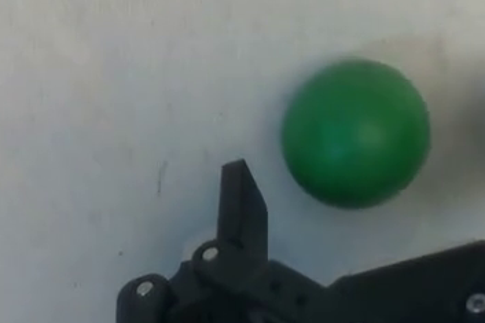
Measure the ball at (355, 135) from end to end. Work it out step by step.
Real size ≈ 4.2 cm
Endpoints: (355, 59), (355, 206)
Apparent size = 206 − 59 = 147 px
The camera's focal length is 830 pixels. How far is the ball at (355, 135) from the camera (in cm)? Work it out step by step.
Depth = focal length × real size / apparent size = 830 × 4.2 / 147 = 23.7 cm
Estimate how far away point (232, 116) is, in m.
0.26
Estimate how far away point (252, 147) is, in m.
0.27
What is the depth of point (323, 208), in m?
0.29
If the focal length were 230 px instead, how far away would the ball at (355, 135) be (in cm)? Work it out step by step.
Depth = focal length × real size / apparent size = 230 × 4.2 / 147 = 6.6 cm
